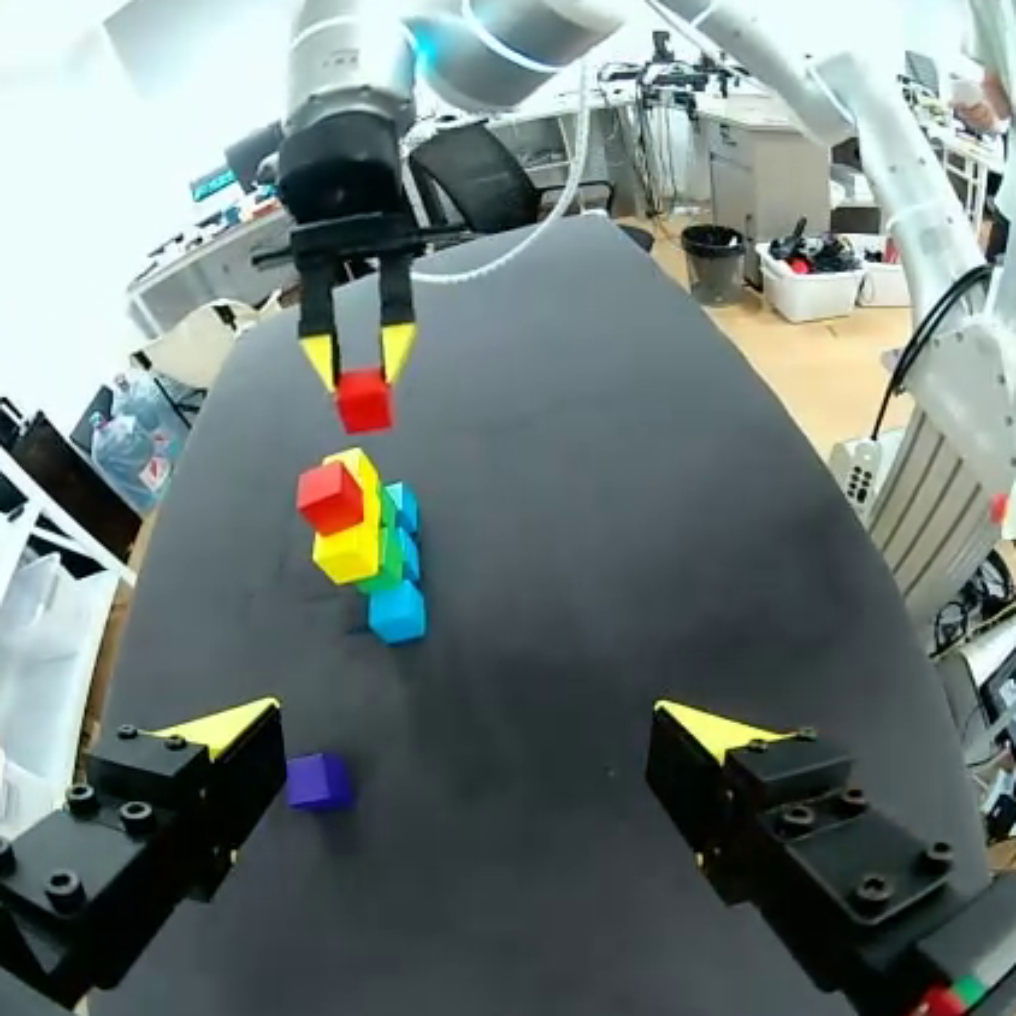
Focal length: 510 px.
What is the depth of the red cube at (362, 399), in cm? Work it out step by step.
Actual size ≈ 3.9 cm
Opposite edges: (359, 369), (366, 431)
Apparent size = √((366 - 359)² + (431 - 369)²) = 62 px
Depth = focal length · actual size / apparent size = 510 · 3.9 / 62 = 32.1 cm
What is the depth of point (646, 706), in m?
0.272
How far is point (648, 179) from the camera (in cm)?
217.0
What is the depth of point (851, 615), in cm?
25.6
